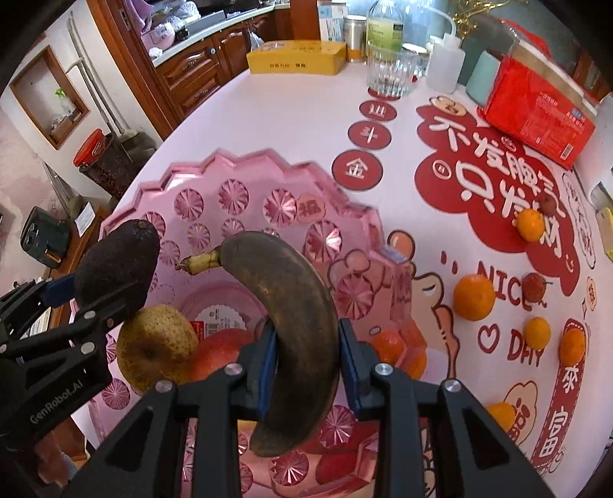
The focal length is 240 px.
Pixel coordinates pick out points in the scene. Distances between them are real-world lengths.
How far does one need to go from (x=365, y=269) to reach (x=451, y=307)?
0.109 metres

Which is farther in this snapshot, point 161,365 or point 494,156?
point 494,156

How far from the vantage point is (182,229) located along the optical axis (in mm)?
190

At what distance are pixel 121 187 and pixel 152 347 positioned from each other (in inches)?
48.83

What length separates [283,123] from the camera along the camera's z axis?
10.93 inches

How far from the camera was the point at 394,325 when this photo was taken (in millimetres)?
119

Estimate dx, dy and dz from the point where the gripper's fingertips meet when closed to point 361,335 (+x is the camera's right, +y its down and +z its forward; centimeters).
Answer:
(3.2, 0.8, 0.9)

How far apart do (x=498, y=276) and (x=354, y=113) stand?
0.278 meters

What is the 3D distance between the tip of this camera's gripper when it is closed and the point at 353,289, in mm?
39

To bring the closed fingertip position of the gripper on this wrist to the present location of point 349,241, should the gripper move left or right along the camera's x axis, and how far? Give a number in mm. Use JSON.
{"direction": "right", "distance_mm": 25}

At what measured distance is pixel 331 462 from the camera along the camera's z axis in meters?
0.141

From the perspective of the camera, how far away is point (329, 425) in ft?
0.391

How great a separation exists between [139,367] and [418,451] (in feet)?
0.521

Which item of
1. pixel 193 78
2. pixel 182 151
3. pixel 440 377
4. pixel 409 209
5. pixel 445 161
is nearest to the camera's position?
pixel 440 377

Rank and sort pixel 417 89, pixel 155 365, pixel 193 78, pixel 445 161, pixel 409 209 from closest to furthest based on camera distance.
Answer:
1. pixel 155 365
2. pixel 409 209
3. pixel 445 161
4. pixel 417 89
5. pixel 193 78

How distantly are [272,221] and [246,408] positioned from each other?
0.142m

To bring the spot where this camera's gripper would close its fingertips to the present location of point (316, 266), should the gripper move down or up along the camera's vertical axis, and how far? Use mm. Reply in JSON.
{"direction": "up", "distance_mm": 35}

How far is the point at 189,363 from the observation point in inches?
5.27

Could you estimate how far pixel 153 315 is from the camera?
136 mm

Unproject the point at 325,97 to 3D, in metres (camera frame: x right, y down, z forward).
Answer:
(0.029, -0.260, 0.298)

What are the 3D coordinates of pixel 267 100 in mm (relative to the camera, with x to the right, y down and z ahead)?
(-64, -263, 307)

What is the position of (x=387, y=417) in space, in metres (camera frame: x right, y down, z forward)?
(0.023, 0.045, 0.055)

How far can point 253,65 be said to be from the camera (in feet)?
1.114

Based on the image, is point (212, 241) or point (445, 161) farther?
point (445, 161)

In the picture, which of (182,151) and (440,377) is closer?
(440,377)

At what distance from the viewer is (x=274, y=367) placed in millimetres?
94

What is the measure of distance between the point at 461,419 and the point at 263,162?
18.8 cm
